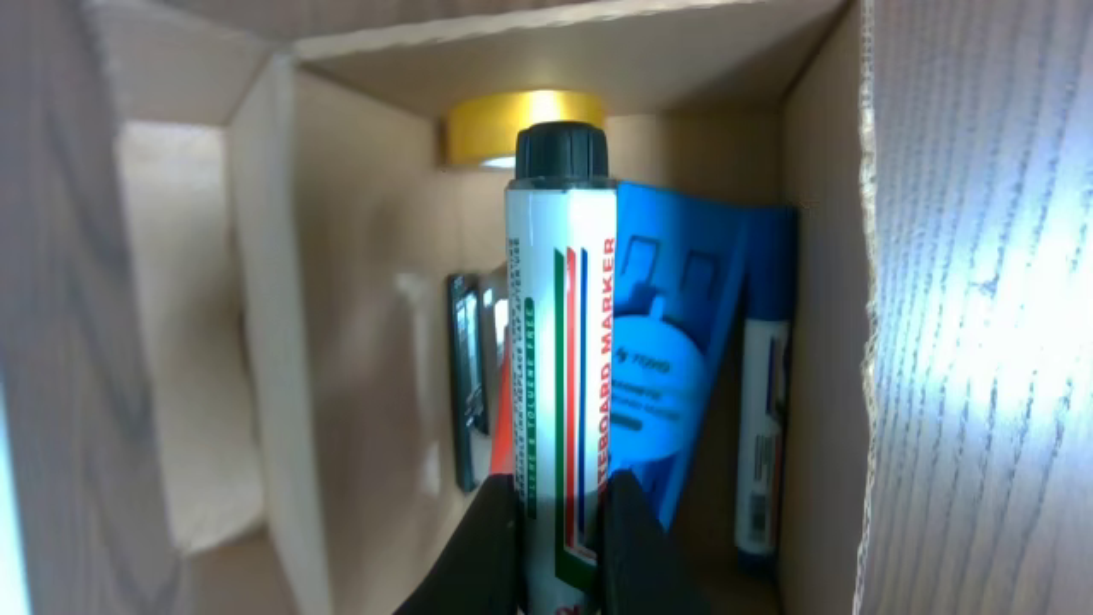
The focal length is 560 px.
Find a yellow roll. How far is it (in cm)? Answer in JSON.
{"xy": [487, 120], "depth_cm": 18.1}
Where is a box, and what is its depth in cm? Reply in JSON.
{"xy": [309, 204], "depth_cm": 15.2}
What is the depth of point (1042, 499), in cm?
19.9
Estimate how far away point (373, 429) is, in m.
0.18
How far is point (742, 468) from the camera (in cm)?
20.7
